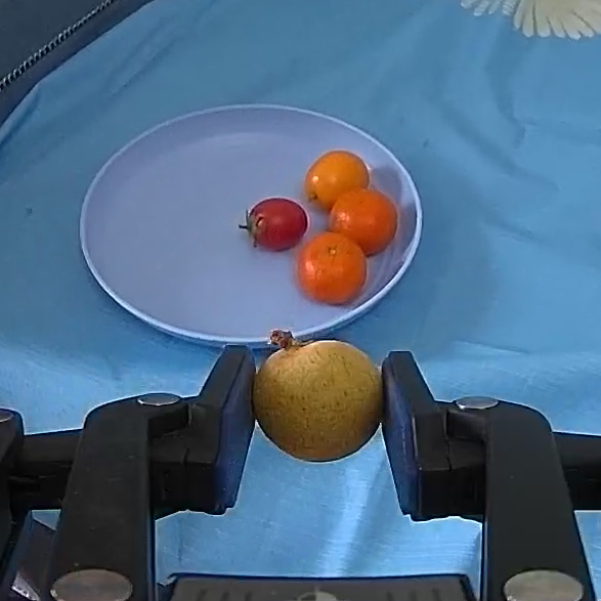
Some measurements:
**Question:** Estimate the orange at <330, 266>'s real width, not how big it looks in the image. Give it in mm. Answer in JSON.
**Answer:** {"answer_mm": 37}

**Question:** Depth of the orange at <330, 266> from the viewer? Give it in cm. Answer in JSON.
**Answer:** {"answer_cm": 40.1}

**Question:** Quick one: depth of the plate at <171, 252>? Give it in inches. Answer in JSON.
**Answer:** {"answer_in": 17.1}

